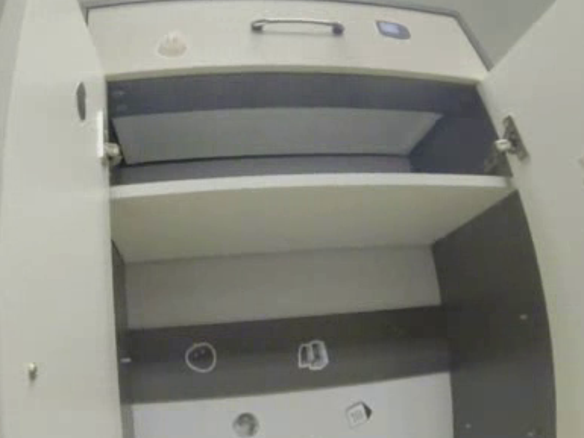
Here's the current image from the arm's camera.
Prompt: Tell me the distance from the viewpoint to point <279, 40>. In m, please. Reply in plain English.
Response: Point <279, 40> is at a depth of 0.503 m.

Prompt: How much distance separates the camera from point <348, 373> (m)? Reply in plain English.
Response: Relative to the camera, point <348, 373> sits at a depth of 0.610 m.

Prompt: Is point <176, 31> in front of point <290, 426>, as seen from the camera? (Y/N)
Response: Y

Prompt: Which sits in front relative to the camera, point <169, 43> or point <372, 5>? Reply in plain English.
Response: Of the two, point <169, 43> and point <372, 5>, the one nearest the camera is point <169, 43>.

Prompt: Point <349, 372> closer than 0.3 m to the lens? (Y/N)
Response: N

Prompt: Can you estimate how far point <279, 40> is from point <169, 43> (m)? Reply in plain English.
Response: From point <169, 43> to point <279, 40> it is 0.118 m.

